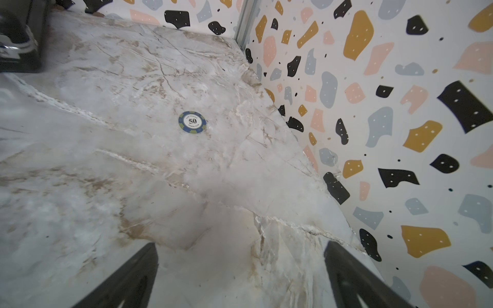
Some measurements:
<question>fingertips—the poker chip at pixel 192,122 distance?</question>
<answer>The poker chip at pixel 192,122 is located 0.205 m from the end effector's fingertips.</answer>
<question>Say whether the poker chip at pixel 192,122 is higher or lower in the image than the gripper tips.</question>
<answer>In the image, the poker chip at pixel 192,122 appears higher than the gripper tips.</answer>
